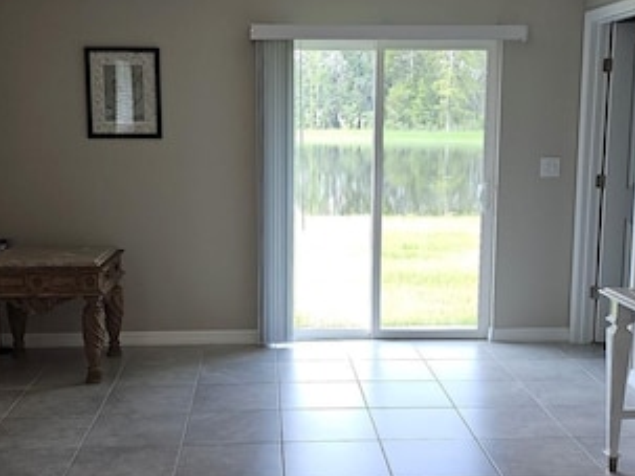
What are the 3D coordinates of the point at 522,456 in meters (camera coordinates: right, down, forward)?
(0.87, 0.93, 3.59)

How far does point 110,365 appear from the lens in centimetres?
488

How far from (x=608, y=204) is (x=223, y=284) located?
2426 millimetres

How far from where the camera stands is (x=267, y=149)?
509 centimetres

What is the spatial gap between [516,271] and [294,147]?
63.6 inches

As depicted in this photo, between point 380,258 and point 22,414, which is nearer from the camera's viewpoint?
point 22,414

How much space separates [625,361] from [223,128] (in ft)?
9.04

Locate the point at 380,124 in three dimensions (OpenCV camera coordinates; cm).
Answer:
(39, -70, 526)

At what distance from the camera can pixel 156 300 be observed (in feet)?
17.3

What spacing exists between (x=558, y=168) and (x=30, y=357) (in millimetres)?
3403

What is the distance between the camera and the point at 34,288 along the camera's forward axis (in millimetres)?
4475

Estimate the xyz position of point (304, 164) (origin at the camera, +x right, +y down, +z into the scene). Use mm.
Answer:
(-78, -456, 5301)

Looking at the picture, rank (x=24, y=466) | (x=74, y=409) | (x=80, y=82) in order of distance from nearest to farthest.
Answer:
(x=24, y=466)
(x=74, y=409)
(x=80, y=82)

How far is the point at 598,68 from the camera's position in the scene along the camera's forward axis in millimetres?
5066

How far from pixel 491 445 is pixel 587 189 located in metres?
2.12

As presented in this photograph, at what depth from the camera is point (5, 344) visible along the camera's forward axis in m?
5.14

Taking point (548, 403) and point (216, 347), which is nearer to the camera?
point (548, 403)

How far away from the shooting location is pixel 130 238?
521 centimetres

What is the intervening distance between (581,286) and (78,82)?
332 cm

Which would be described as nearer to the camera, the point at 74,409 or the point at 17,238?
the point at 74,409

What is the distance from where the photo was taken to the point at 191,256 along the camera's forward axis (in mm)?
5254

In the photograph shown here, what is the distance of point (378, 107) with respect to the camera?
5246mm

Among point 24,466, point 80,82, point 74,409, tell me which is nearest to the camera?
point 24,466
